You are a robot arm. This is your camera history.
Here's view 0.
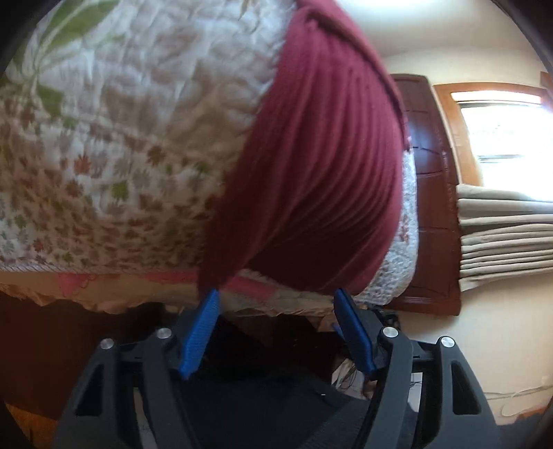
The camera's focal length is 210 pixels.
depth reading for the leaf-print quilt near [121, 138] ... 10.2 centimeters
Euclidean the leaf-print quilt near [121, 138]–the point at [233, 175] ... 9.5 centimeters
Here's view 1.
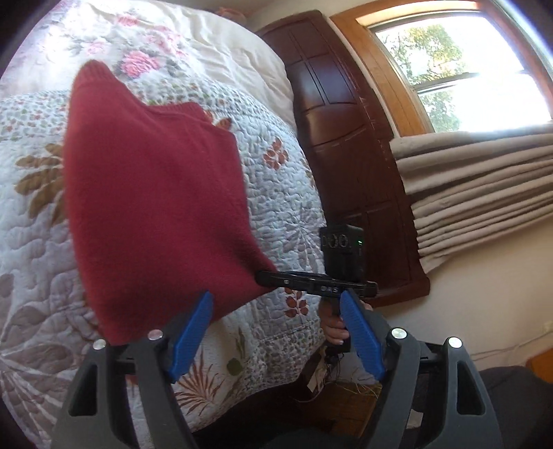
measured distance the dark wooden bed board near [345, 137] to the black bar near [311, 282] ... 85.5 centimeters
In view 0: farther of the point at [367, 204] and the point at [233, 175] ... The point at [367, 204]
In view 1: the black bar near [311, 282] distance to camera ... 26.4 centimeters
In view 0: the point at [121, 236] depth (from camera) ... 14.9 centimeters
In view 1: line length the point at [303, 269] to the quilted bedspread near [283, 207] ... 15.1 centimeters
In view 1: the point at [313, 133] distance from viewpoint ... 94.3 centimeters
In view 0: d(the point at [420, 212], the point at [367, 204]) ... 108.9 centimeters
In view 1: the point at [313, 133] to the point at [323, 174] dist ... 21.3 centimeters
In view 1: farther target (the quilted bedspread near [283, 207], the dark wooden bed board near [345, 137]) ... The dark wooden bed board
